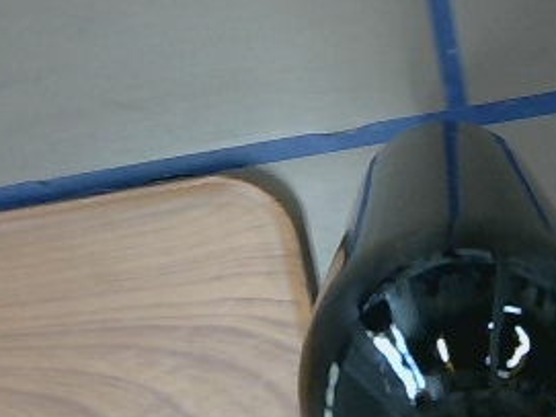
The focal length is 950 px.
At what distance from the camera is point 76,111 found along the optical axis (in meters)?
0.443

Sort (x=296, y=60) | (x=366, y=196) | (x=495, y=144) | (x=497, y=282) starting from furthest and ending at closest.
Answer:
1. (x=296, y=60)
2. (x=495, y=144)
3. (x=366, y=196)
4. (x=497, y=282)

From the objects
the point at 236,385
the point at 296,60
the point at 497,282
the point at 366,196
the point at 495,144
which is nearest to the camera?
the point at 497,282

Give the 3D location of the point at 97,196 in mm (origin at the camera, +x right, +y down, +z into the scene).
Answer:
(-81, -6, 450)

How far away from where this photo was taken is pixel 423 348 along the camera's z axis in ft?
0.580

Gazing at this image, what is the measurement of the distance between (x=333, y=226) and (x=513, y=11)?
0.417 feet

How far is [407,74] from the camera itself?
418 millimetres

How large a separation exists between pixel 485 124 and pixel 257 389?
165 mm

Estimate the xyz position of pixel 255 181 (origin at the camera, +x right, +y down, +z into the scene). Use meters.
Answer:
(-0.010, -0.012, 0.438)

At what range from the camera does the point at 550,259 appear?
0.184 metres

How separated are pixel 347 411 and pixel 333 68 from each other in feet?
0.841

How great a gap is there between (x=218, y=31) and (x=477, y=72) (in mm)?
116

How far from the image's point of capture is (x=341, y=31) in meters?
0.418

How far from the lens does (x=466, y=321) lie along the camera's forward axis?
17.5 cm

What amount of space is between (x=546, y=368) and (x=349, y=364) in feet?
0.126

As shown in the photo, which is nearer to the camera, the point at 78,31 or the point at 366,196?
the point at 366,196

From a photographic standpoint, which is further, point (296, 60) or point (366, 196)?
point (296, 60)

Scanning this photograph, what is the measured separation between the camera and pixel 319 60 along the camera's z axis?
42.2cm

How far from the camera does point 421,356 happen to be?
17.6cm

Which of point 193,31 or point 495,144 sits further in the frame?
point 193,31

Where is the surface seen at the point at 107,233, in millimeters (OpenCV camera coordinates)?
(-77, 11, 453)

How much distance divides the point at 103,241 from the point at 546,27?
0.224 m

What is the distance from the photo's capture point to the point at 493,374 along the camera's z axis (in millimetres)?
169
